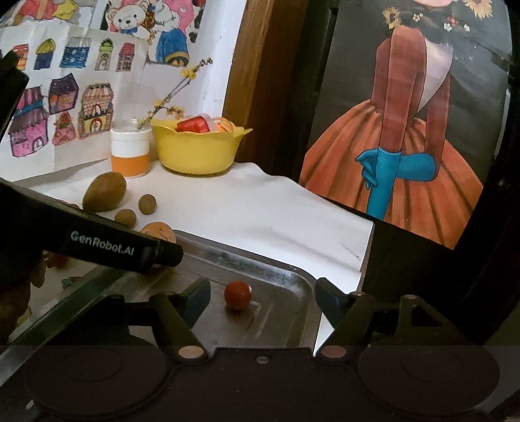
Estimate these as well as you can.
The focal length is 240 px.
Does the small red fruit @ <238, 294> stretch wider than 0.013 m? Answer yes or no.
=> Yes.
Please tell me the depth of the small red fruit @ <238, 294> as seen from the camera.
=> 20 cm.
